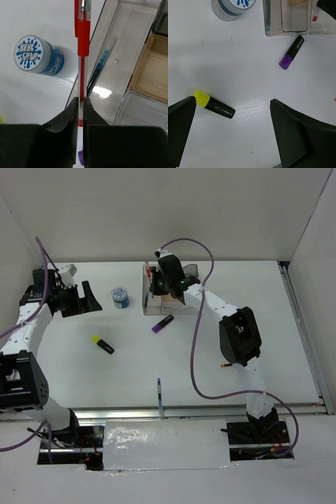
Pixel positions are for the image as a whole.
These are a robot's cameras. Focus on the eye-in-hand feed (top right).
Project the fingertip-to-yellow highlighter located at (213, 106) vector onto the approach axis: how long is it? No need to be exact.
0.07 m
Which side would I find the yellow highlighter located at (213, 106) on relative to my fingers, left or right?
left
